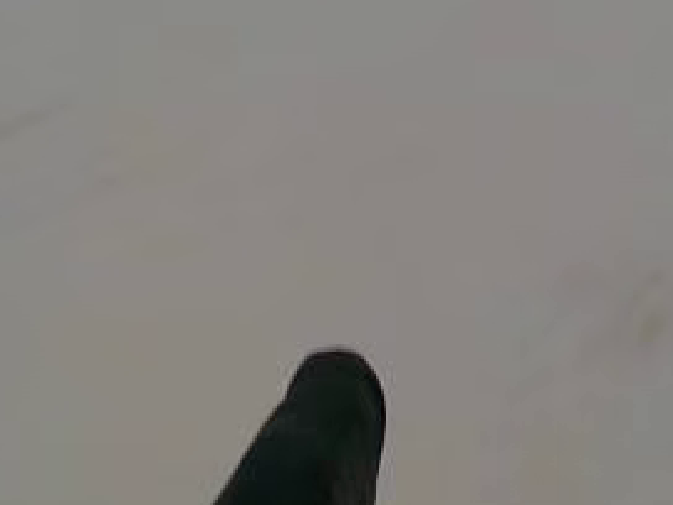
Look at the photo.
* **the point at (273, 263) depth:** 12.2 inches
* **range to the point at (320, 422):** 3.5 inches
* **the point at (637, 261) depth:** 10.8 inches
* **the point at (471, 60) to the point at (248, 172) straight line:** 3.2 inches
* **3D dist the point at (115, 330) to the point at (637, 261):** 6.1 inches
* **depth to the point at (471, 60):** 12.8 inches
